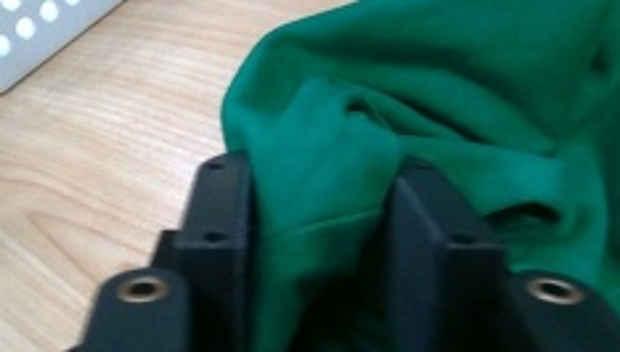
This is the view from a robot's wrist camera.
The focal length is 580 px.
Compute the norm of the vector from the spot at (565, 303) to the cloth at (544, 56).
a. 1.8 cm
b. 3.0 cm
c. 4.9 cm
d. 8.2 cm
c
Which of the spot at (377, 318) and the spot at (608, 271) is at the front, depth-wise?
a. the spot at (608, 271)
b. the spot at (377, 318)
b
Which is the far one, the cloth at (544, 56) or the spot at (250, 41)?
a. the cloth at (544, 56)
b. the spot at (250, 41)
b
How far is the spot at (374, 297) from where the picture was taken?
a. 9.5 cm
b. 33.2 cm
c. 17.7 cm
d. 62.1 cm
a
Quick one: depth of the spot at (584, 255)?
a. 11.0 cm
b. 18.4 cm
a
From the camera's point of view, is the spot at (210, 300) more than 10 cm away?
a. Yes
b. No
b
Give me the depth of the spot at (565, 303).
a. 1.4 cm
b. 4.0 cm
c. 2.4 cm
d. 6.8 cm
d
